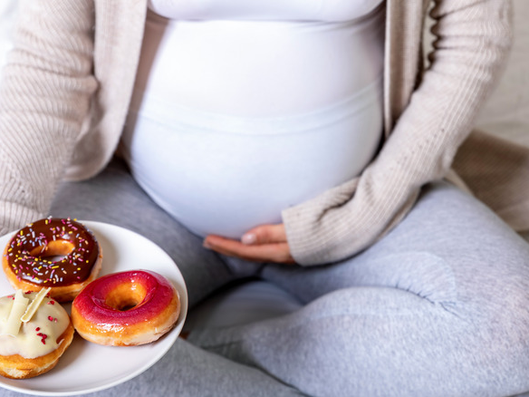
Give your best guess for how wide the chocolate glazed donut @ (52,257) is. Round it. 3 in
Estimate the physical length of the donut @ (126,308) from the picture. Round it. 3 in
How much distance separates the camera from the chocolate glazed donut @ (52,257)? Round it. 31 in
